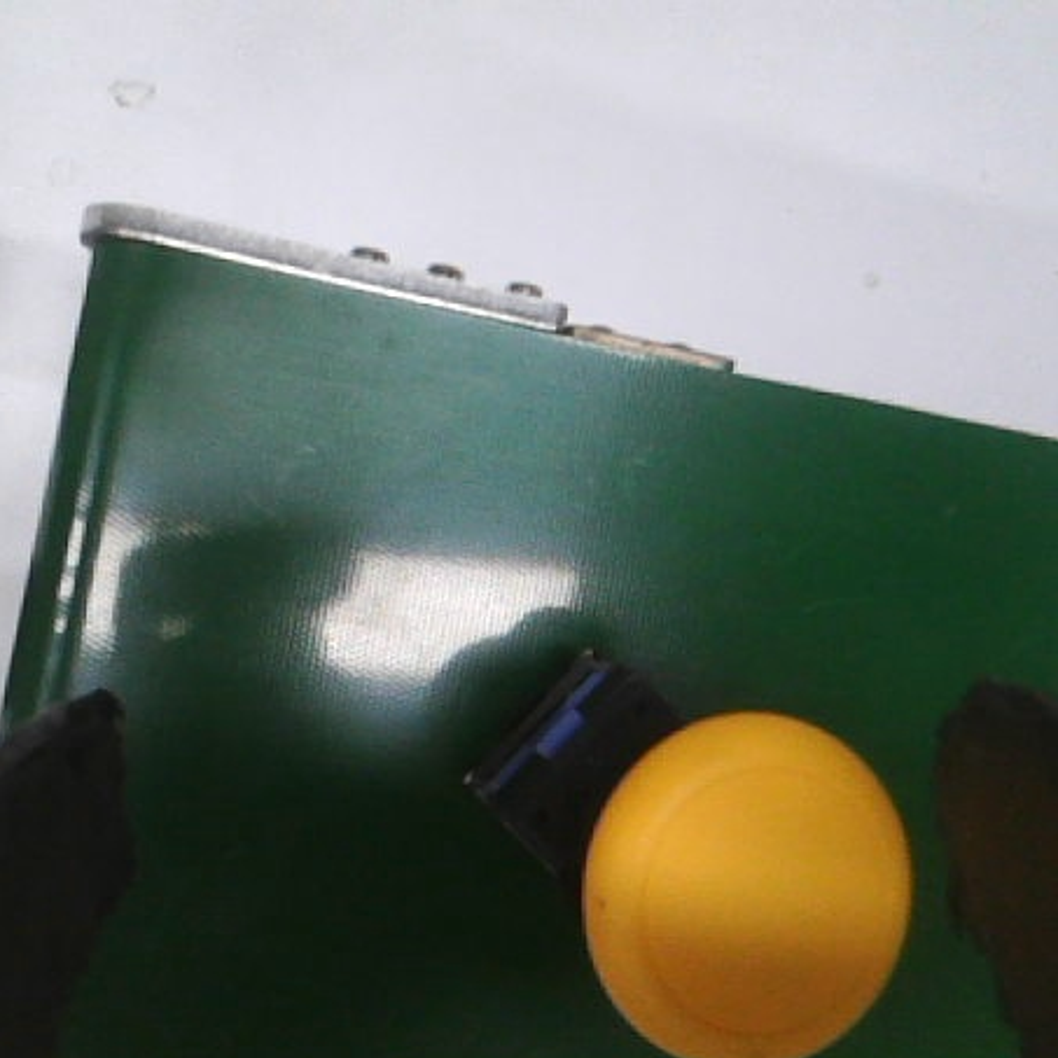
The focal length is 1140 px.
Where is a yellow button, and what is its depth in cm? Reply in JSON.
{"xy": [748, 869], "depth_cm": 13.3}
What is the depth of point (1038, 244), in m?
0.30
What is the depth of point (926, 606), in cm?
21.1
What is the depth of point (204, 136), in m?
0.26
